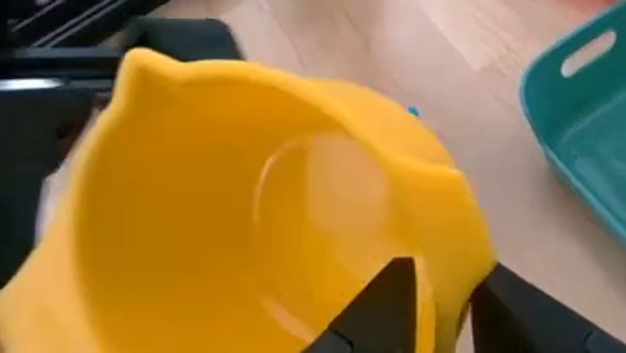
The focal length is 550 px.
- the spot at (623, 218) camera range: 0.246 metres
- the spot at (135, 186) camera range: 0.128 metres
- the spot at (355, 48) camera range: 0.377 metres
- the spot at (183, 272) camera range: 0.136 metres
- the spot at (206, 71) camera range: 0.115 metres
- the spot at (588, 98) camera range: 0.274 metres
